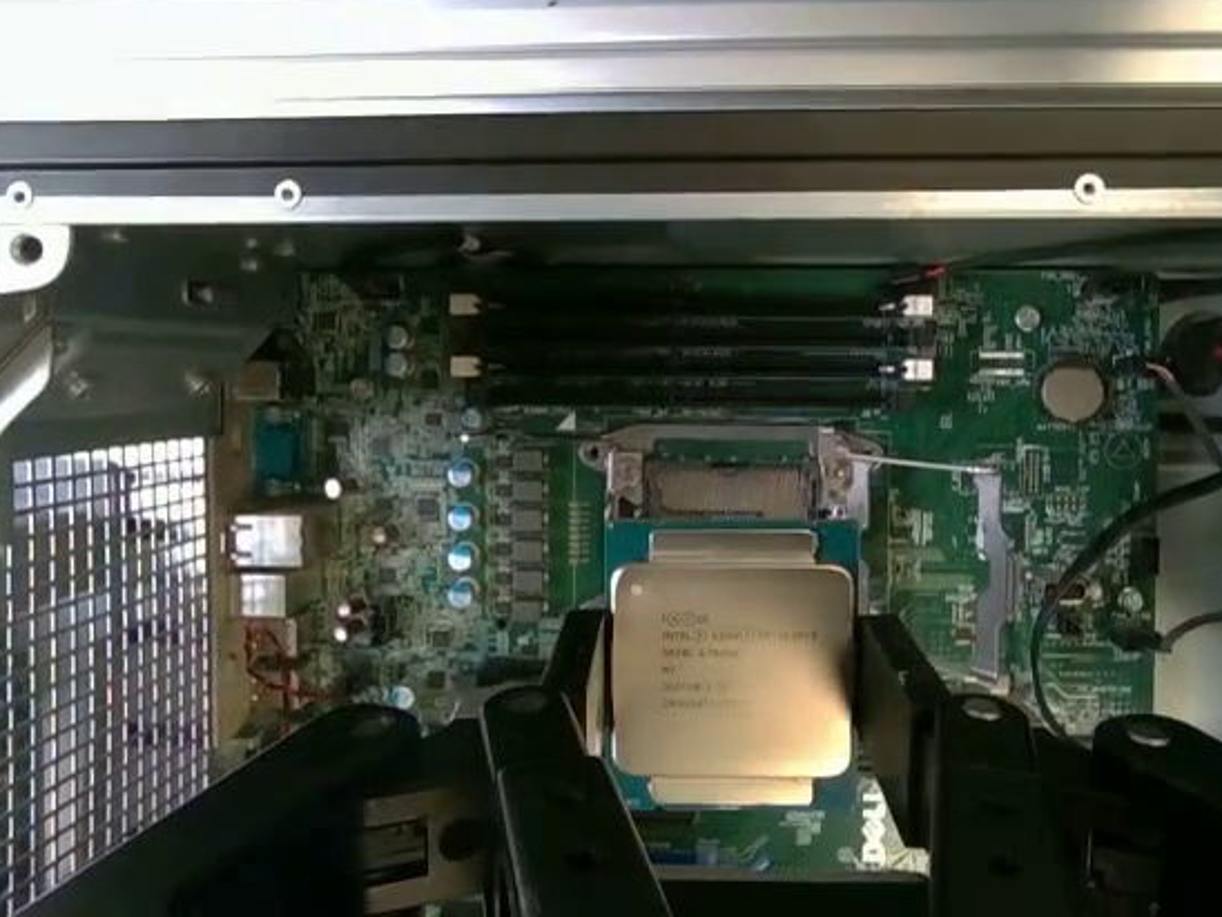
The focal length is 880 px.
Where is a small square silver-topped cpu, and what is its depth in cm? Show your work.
Pixel: (728, 654)
Edges: (730, 775), (733, 567)
Span in pixels = √((733 − 730)² + (775 − 567)²) = 208 px
Actual span ≈ 3.3 cm
Depth = focal length × actual span / span in pixels = 880 × 3.3 / 208 = 14.0 cm
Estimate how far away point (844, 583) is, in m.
0.14
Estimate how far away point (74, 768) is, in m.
0.21
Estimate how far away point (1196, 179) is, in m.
0.14
